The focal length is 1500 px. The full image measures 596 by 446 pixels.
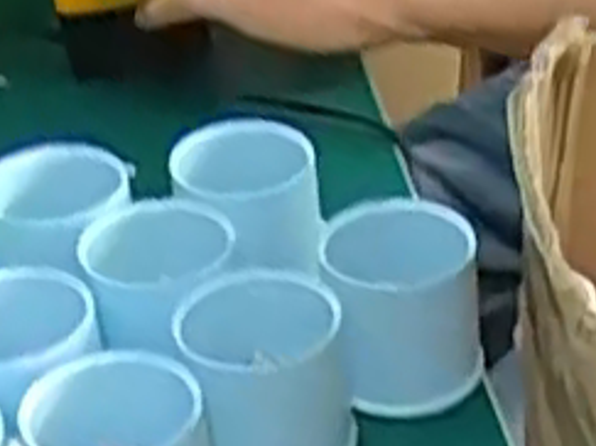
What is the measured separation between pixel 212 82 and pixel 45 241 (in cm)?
20.0

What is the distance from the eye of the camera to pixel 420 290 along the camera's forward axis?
1.556 ft

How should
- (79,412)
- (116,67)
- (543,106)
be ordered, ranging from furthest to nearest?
(116,67)
(543,106)
(79,412)

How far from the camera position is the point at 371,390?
49.0cm

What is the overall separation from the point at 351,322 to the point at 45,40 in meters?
0.301

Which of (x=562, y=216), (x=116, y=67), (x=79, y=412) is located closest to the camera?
(x=79, y=412)

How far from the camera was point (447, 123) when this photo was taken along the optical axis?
1.023 metres

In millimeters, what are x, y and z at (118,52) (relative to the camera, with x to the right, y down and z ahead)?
(-83, -79, 708)

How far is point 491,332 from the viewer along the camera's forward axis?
0.938 metres

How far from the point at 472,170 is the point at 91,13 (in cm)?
34.9

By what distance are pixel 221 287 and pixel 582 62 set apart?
0.143 m

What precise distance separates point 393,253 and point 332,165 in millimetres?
189

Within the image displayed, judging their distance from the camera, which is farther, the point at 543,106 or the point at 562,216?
the point at 562,216

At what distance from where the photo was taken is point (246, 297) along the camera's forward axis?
0.479 metres

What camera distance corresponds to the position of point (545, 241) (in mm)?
404

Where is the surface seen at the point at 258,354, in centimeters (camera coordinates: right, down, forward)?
(-1.2, 4.1, 47.3)

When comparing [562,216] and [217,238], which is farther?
[562,216]

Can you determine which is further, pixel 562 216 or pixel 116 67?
pixel 116 67

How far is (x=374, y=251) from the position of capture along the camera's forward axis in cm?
48.5

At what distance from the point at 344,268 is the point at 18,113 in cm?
30.1

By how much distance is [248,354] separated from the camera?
0.477 meters

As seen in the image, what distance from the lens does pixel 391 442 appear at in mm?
488

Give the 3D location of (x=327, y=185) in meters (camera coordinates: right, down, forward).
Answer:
(0.013, -0.017, 0.673)
